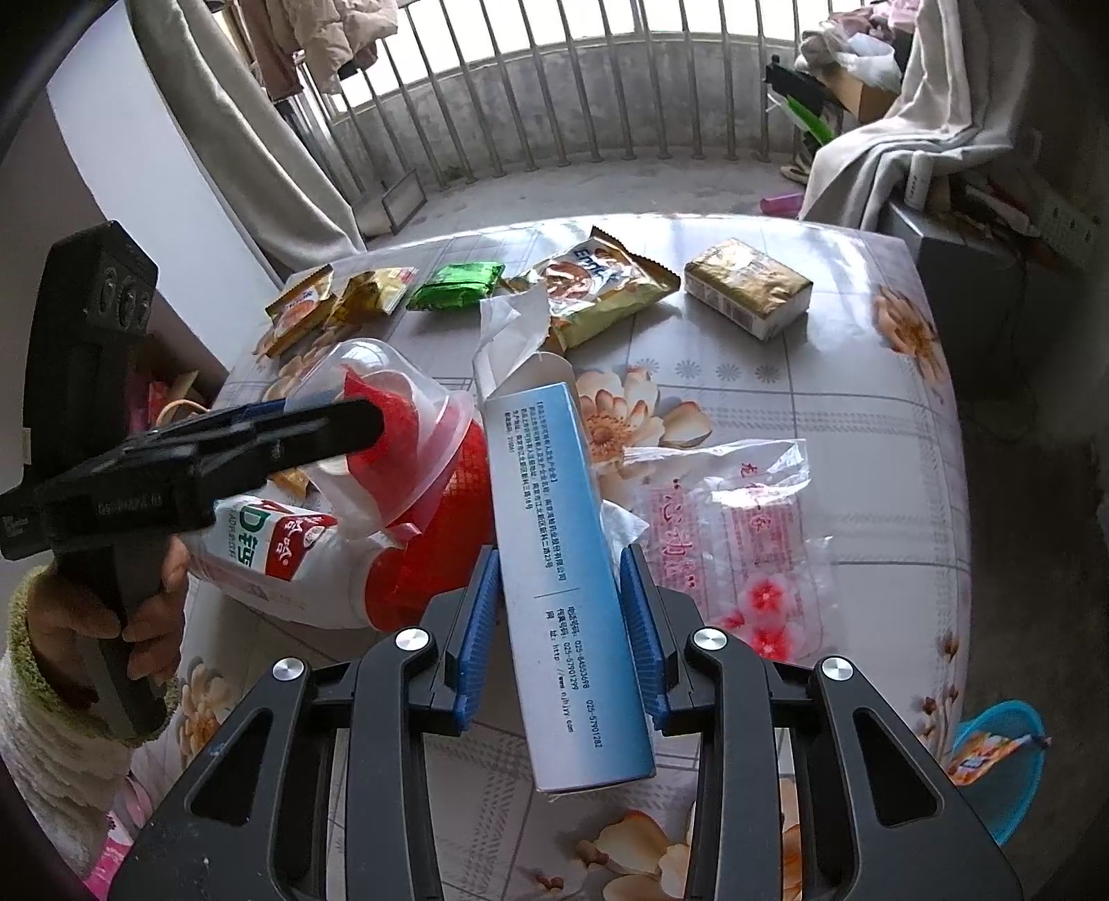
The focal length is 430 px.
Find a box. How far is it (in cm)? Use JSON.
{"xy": [572, 652], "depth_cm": 10.0}
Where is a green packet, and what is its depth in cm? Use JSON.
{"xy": [459, 286], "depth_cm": 29.9}
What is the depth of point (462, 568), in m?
0.154
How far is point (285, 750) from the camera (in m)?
0.044
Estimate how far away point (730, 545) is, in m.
0.183
